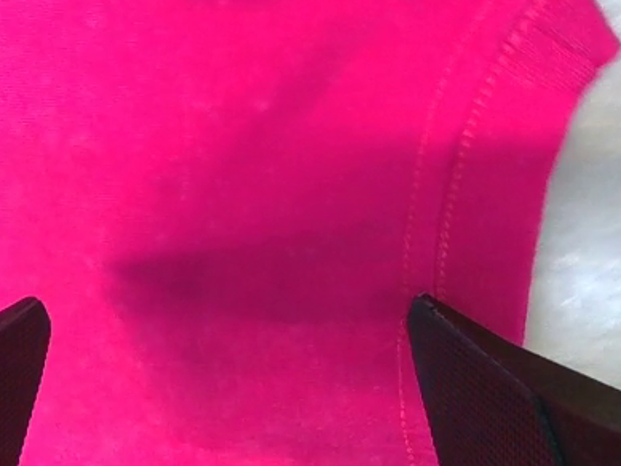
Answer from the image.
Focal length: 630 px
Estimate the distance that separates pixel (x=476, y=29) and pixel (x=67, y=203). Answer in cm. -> Approximately 10.9 centimeters.
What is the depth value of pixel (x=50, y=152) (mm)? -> Roughly 158 millimeters.
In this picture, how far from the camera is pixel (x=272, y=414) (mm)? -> 168 millimeters, roughly.
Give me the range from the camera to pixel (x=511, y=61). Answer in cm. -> 13.4 centimeters or so.
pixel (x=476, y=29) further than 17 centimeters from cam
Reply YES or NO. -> NO
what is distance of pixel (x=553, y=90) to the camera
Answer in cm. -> Roughly 13.5 centimeters from the viewpoint.
